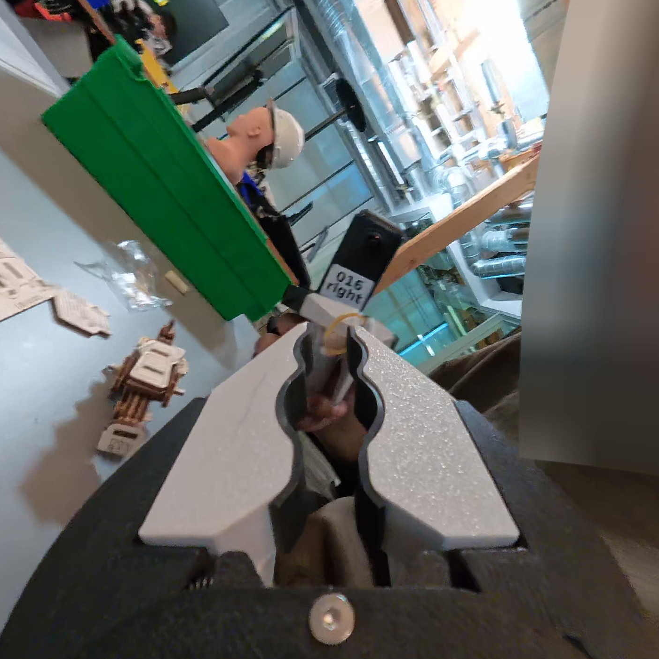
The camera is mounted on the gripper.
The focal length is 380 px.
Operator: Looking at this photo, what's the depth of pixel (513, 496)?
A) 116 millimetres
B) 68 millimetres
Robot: B)
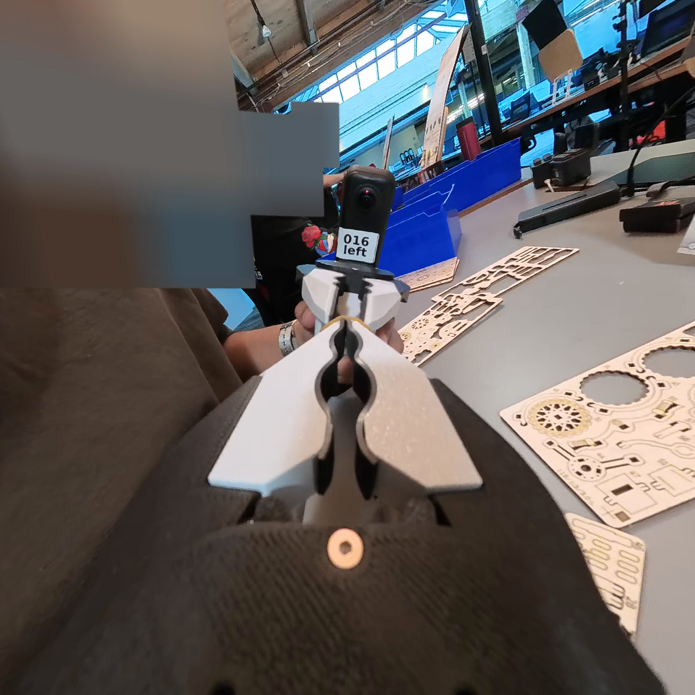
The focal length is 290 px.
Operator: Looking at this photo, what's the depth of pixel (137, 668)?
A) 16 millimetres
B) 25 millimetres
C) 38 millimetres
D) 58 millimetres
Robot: C)
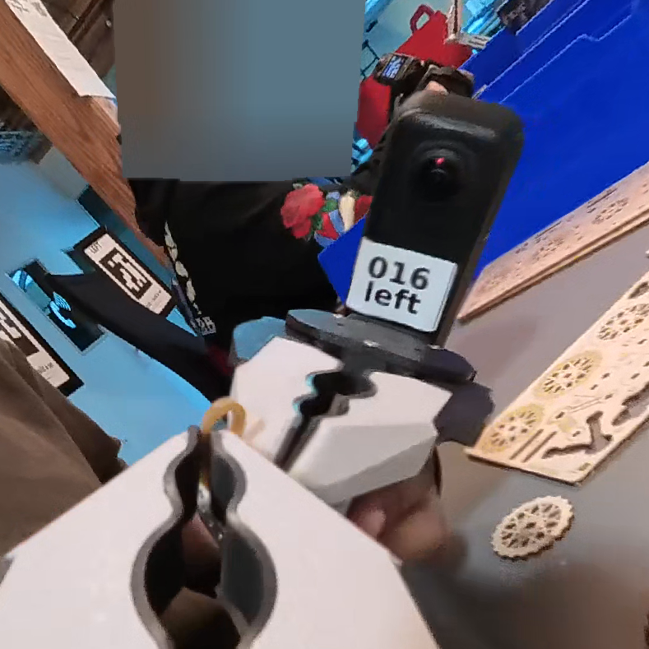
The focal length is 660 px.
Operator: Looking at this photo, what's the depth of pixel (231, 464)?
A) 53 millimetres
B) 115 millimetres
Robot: B)
